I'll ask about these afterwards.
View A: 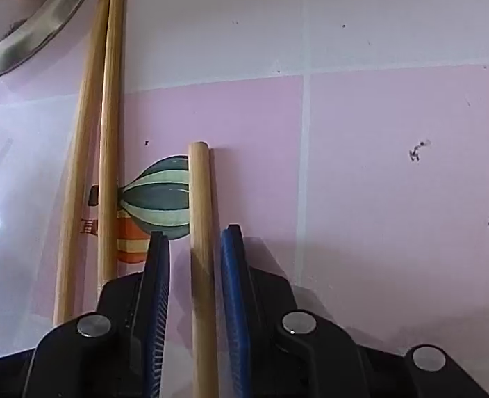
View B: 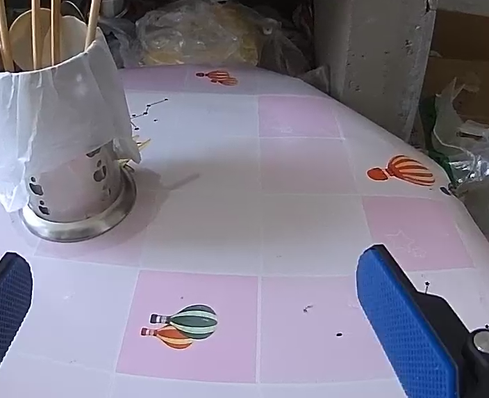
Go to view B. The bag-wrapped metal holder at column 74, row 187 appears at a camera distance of 34 cm.
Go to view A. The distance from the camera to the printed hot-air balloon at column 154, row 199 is 15 cm.
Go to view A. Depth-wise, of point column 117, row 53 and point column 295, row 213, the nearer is point column 295, row 213.
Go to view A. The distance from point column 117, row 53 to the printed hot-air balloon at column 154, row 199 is 7 cm.
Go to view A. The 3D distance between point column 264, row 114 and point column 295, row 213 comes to 4 cm.
